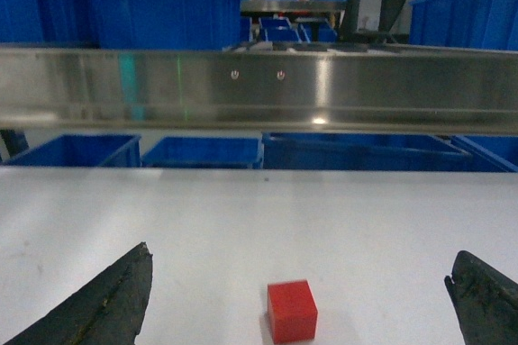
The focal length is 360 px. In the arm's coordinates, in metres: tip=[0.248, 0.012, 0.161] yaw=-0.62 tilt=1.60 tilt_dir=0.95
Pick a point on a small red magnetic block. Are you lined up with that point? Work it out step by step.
Small red magnetic block: at (293, 311)
Where the gripper would land if lowered straight down: below the image
Gap right in the image ≈ 0.011 m
Gap up in the image ≈ 0.122 m
Image right, in the arm's axes = (cos(yaw), sin(yaw)) = (cos(-0.62), sin(-0.62)) = (0.814, -0.581)
Image up, in the arm's axes = (-sin(yaw), cos(yaw)) = (0.581, 0.814)
Move = gap right * image right + gap up * image up = 0.011 * (0.814, -0.581) + 0.122 * (0.581, 0.814) = (0.080, 0.093) m
Target = tip + move = (0.248, 0.012) + (0.080, 0.093) = (0.328, 0.105) m
Distance to move = sqrt(0.080^2 + 0.093^2) = 0.123 m
Lined up (within 0.02 m)? 0.123 >= 0.02, so no
